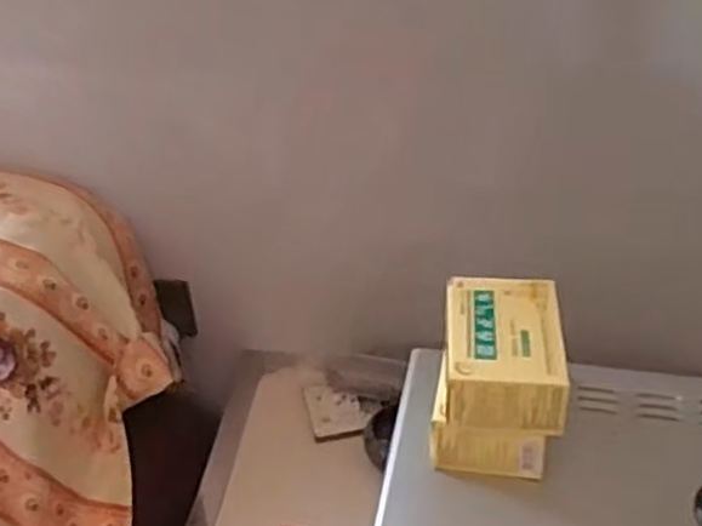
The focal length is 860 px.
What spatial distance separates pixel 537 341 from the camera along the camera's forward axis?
52.8 centimetres

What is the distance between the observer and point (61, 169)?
1.348 metres

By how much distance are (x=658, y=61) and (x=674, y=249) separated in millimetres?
203

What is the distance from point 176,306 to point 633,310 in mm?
540

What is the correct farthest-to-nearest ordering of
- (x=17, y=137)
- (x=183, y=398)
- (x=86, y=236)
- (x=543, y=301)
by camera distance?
(x=17, y=137) > (x=183, y=398) > (x=86, y=236) > (x=543, y=301)

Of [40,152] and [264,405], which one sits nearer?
[264,405]

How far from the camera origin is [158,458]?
954 millimetres

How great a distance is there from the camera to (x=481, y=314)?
55.2 centimetres

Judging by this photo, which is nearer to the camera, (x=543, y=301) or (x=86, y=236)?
(x=543, y=301)

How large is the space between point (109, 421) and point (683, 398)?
0.536 m

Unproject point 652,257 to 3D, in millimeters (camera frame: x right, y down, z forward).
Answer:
(334, -6, 971)

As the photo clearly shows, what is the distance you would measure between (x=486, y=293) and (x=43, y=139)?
0.966 meters

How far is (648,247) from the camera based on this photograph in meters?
0.971

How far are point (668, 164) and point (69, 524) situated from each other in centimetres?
72.4

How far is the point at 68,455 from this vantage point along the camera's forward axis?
2.797ft

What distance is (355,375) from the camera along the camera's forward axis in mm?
970

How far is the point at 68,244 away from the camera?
34.25 inches

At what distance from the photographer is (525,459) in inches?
21.01

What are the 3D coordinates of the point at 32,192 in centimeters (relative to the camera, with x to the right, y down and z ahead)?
(-34.0, -7.6, 90.8)

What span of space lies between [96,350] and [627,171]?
23.57 inches

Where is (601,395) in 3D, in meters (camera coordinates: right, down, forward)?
(0.174, 0.092, 0.609)

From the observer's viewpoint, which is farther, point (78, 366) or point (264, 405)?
point (264, 405)

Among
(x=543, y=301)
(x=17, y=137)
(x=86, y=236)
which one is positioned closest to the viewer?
(x=543, y=301)
